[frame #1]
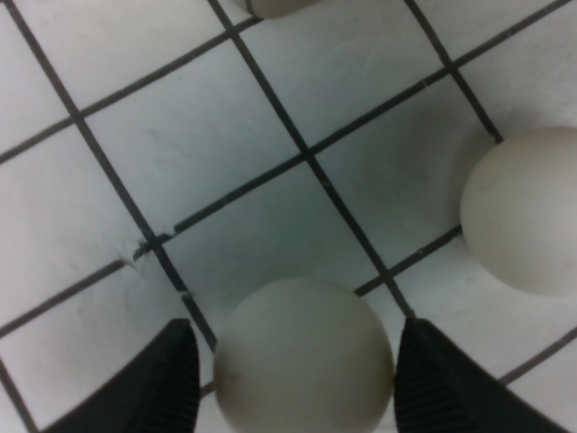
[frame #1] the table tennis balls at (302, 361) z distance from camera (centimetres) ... 11
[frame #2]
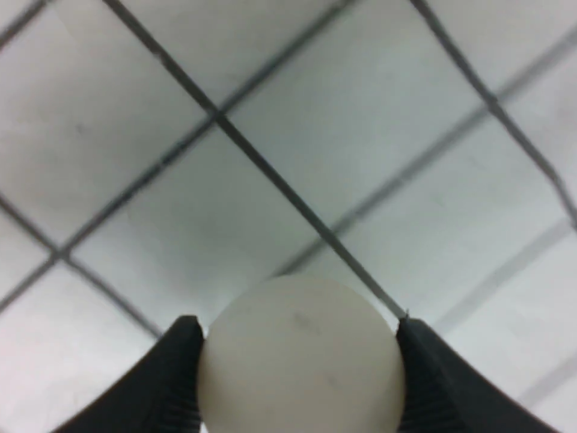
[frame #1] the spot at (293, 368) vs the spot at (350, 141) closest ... spot at (293, 368)
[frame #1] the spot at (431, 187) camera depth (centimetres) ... 15
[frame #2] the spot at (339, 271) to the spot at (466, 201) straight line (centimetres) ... 3
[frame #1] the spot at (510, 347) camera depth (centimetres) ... 14
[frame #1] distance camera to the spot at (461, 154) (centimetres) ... 15
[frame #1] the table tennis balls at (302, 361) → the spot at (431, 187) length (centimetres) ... 7
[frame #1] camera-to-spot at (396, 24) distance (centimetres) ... 15
